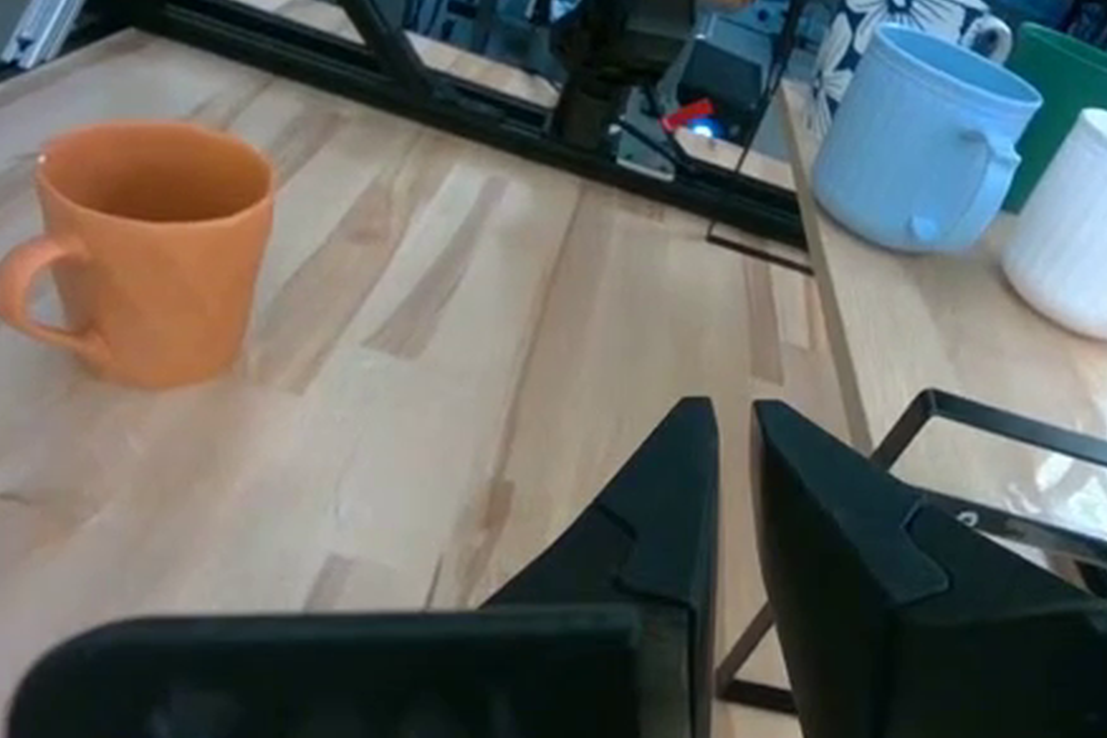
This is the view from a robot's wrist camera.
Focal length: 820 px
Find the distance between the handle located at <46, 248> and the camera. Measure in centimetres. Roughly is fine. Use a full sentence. Measured from the camera, the handle located at <46, 248> is 31cm away.
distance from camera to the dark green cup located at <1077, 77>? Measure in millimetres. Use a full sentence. The dark green cup located at <1077, 77> lies at roughly 467mm from the camera.
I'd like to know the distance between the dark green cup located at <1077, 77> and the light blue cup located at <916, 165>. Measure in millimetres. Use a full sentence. In the real scene, the dark green cup located at <1077, 77> and the light blue cup located at <916, 165> are separated by 167mm, point to point.
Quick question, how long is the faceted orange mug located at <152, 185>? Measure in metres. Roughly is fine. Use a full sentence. Judging from the image, the faceted orange mug located at <152, 185> is about 0.12m long.
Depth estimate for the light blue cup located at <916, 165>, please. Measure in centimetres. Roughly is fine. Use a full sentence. The light blue cup located at <916, 165> appears at a camera distance of 37cm.
